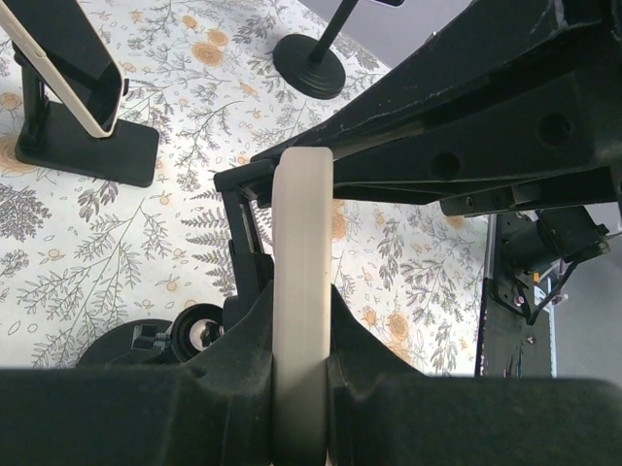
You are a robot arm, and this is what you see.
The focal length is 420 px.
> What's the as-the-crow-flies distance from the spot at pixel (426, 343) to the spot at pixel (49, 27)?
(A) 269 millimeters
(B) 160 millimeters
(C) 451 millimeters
(C) 451 millimeters
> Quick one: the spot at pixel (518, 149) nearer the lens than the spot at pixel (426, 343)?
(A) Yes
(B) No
(A) Yes
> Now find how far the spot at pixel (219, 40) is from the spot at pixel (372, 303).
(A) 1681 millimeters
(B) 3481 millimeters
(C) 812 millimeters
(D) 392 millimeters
(D) 392 millimeters
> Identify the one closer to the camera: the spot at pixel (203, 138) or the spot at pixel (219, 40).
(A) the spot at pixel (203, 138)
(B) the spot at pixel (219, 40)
(A) the spot at pixel (203, 138)
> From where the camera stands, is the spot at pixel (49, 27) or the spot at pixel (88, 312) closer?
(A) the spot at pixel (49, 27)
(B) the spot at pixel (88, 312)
(A) the spot at pixel (49, 27)
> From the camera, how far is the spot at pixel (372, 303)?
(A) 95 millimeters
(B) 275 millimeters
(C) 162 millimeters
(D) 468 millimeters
(D) 468 millimeters
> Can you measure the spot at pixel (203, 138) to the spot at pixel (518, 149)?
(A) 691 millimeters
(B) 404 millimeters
(B) 404 millimeters
